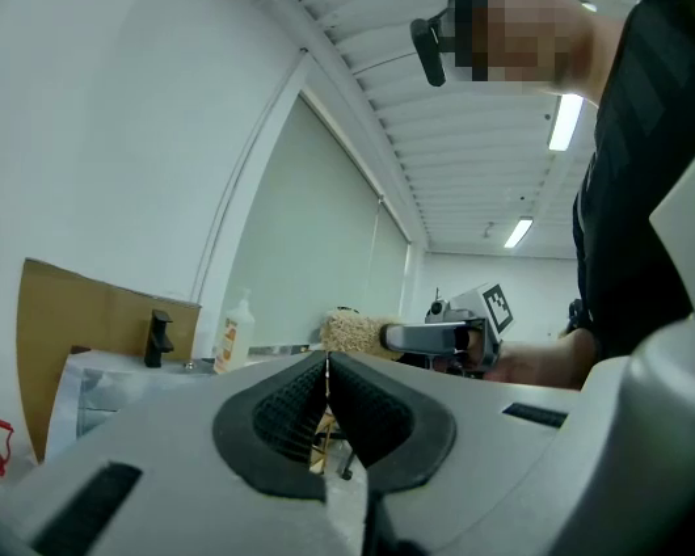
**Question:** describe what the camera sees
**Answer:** A wide-angle view over a gripper's dark jaws shows a person in dark clothing on the right, another gripper holding something fuzzy and beige, and a white room with ceiling lights.

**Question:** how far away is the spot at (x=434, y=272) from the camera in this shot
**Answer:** Approximately 4.4 m.

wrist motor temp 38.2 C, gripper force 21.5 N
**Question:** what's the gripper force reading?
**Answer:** 21.5 N

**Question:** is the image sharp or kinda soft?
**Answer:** A bit soft and grainy

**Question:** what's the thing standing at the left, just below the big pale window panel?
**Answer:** It's a whitish plastic bottle with an orange label.

